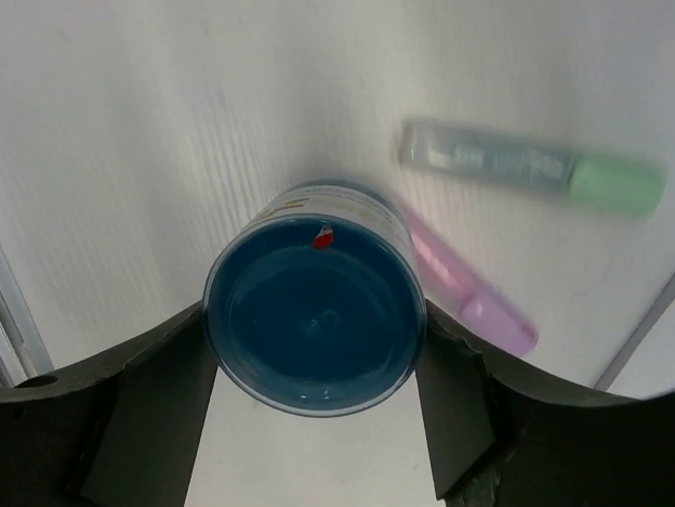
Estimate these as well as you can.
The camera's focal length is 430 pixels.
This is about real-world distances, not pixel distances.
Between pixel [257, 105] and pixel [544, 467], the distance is 19 cm.
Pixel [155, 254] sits 22 cm from the camera.
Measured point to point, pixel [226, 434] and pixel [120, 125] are 18 cm apart.
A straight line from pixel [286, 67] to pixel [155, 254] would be 11 cm long.
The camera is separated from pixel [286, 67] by 20 cm.
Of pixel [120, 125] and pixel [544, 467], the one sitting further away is pixel [120, 125].
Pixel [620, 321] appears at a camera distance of 23 cm.
